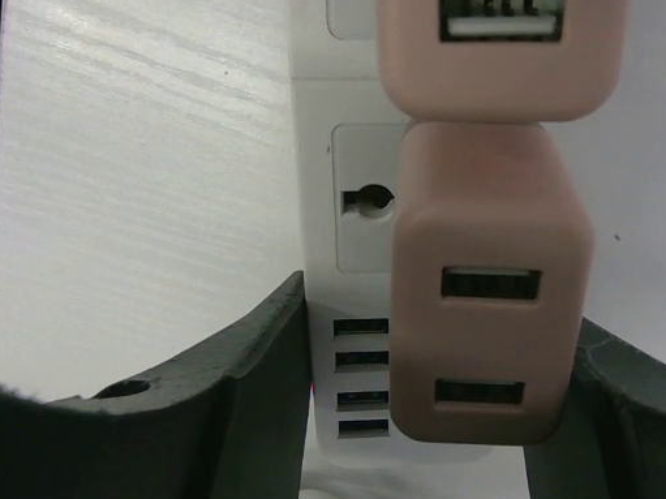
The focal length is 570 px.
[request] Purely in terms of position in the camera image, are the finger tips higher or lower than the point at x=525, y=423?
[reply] Higher.
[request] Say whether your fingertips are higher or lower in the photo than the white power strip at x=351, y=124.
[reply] Lower.
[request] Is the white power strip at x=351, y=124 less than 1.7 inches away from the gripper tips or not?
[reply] No.
